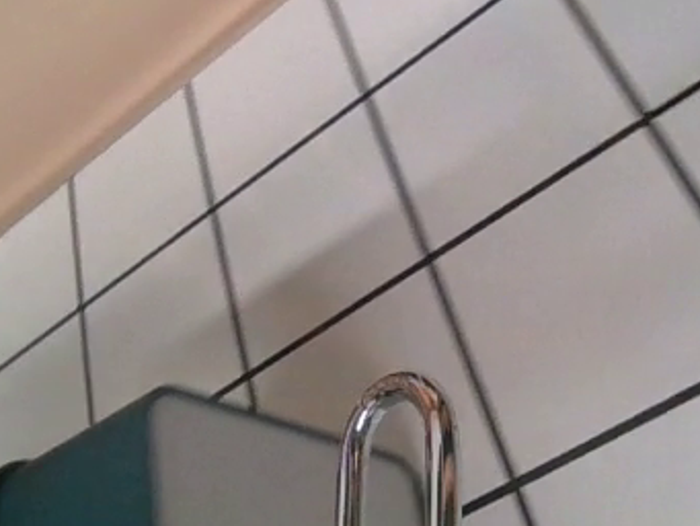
The depth of the point at x=501, y=294 is 30.3 centimetres.
From the point at x=639, y=424 to the point at x=329, y=169 it is 19.3 centimetres.
The depth of the point at x=189, y=379 is 38.8 centimetres.
Between the point at x=329, y=169 and the point at x=639, y=424, the nearer to the camera turns out to be the point at x=639, y=424.
The camera is separated from the point at x=224, y=190 by 42.5 centimetres.
From the viewpoint of this photo, the point at x=399, y=264 is 33.8 centimetres away.
From the look of it, the point at x=21, y=151 is 52.1 centimetres from the camera.
